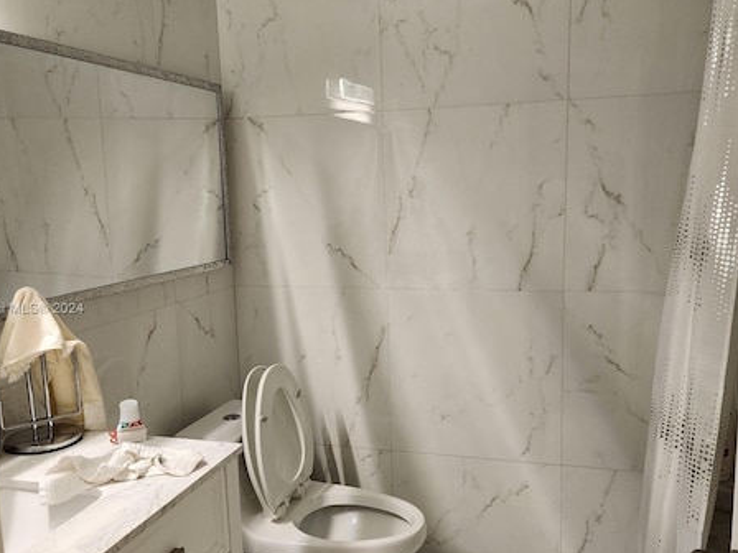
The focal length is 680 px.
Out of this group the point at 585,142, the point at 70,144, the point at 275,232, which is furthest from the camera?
the point at 275,232

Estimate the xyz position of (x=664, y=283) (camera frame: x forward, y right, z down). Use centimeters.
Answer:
(203, 90, 2)

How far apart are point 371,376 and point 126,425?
98cm

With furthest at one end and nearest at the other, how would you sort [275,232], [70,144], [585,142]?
[275,232], [585,142], [70,144]

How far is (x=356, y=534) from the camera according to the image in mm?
2159

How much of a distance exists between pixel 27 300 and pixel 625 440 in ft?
5.75

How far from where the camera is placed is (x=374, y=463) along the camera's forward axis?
2.43 metres

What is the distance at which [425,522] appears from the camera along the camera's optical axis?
86.5 inches

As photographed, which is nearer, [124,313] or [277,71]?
[124,313]

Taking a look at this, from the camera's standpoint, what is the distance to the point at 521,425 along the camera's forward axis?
2.25 m

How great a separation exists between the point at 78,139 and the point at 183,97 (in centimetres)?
49

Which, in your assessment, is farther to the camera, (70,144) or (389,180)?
(389,180)

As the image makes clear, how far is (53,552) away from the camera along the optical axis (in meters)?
1.15

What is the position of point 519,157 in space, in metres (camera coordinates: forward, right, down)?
(2.14, 0.47, -0.37)

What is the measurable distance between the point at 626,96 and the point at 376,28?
820mm

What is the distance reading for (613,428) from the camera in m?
2.15

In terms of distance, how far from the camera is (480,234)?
2208 mm

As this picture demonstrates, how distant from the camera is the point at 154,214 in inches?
81.4

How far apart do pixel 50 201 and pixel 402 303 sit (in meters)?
1.12

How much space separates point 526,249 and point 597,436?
655 millimetres

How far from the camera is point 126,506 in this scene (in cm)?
131

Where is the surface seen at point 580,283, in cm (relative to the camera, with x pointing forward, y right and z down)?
(212, 67, 2)

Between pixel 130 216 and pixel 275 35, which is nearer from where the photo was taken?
pixel 130 216
